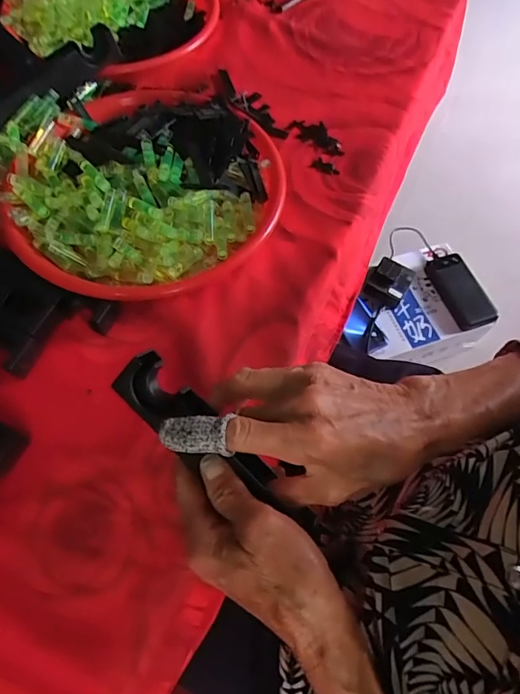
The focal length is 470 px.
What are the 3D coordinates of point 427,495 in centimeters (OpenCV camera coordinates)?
(10.8, 9.5, 30.0)

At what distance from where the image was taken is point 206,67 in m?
0.54

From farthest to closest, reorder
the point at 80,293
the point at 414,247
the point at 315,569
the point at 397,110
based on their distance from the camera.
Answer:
the point at 414,247
the point at 397,110
the point at 80,293
the point at 315,569

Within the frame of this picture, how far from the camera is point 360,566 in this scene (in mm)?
319

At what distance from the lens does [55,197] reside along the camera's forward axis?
41.9cm

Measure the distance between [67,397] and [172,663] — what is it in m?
0.23

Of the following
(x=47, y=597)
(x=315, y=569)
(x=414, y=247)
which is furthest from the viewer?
(x=414, y=247)

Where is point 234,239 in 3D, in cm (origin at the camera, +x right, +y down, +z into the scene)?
(-2.3, -9.8, 42.7)

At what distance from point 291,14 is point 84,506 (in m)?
0.62

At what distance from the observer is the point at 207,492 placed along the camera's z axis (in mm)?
293

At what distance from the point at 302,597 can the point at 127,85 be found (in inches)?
21.50

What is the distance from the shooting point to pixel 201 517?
0.28 meters

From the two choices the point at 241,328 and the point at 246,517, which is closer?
the point at 246,517

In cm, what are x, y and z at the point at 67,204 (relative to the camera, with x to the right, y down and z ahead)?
(-16.8, -12.6, 41.5)

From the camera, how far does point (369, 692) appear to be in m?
0.24

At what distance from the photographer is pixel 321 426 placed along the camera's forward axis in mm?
256

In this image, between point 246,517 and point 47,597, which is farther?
point 47,597

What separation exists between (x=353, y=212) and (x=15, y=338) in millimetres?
322

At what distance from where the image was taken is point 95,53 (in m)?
0.50

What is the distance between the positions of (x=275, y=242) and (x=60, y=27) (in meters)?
0.39

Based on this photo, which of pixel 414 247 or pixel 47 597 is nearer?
pixel 47 597

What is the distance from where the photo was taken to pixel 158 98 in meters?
0.49

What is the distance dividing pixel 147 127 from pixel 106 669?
0.42 metres
